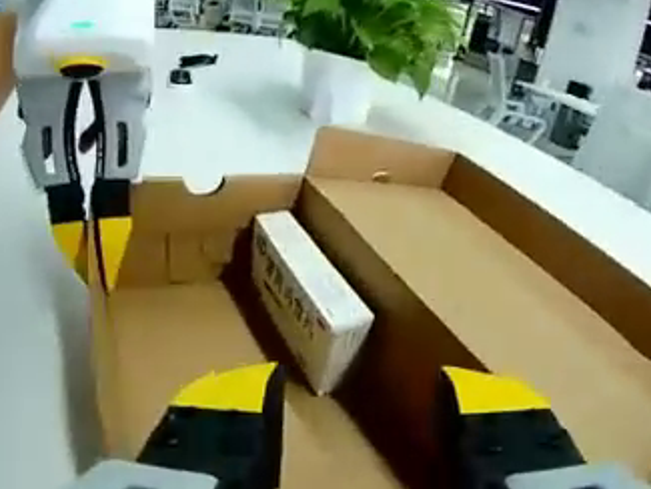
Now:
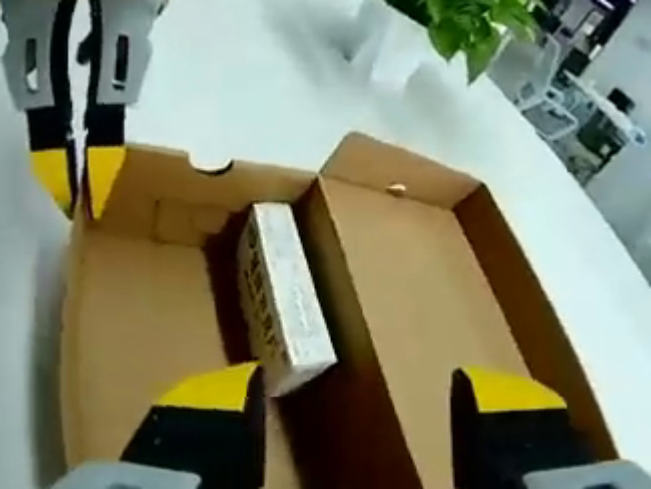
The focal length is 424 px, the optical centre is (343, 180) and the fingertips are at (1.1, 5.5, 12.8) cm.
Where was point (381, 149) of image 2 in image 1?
[353, 138]
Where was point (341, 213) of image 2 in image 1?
[337, 197]
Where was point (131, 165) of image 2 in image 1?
[137, 218]
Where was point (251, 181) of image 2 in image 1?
[246, 194]
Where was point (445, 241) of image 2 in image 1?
[448, 211]
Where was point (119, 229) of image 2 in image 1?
[137, 280]
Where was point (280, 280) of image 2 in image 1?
[298, 264]
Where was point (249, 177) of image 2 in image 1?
[243, 190]
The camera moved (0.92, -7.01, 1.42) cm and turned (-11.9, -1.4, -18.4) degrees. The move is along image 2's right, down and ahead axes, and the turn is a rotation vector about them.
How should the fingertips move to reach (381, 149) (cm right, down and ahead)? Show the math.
Match in image 1: (353, 138)
Lens distortion: small
Corrected for the turn = (353, 138) rotated by (11.9, 1.4, 18.4) degrees = (392, 55)
Shift in y = 55 − 149 = -94 px
Pixels from centre = 55 − 180 = -125 px
Depth = (focal length × move down − pixels from centre × move ahead) / shift = (424 × (-7.01) − (-125) × 1.42) / (-94) = (-2972.24 − (-177.5)) / (-94) = -2794.74 / (-94) = 29.7 cm
Right of the camera = (x − centre x) × depth / focal length = (381 − 343) × 29.7 / 424 = 2.7 cm
Down from the camera = (y − centre y) × depth / focal length = (149 − 180) × 29.7 / 424 = -2.2 cm
From the fingertips = (right, down, depth) − fingertips = (2.7, -2.2, 29.7) − (1.1, 5.5, 12.8) = (1.6, -7.7, 16.9) cm
If I closed now, would that point be between the fingertips? no
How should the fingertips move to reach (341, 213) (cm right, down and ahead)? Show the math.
Match in image 1: (337, 197)
Lens distortion: small
Corrected for the turn = (337, 197) rotated by (11.9, 1.4, 18.4) degrees = (356, 109)
Shift in y = 109 − 213 = -104 px
Pixels from centre = 109 − 180 = -71 px
Depth = (focal length × move down − pixels from centre × move ahead) / shift = (424 × (-7.01) − (-71) × 1.42) / (-104) = (-2972.24 − (-100.82)) / (-104) = -2871.42 / (-104) = 27.6 cm
Right of the camera = (x − centre x) × depth / focal length = (341 − 343) × 27.6 / 424 = -0.1 cm
Down from the camera = (y − centre y) × depth / focal length = (213 − 180) × 27.6 / 424 = 2.1 cm
From the fingertips = (right, down, depth) − fingertips = (-0.1, 2.1, 27.6) − (1.1, 5.5, 12.8) = (-1.2, -3.4, 14.8) cm
If I closed now, would that point be between the fingertips? no
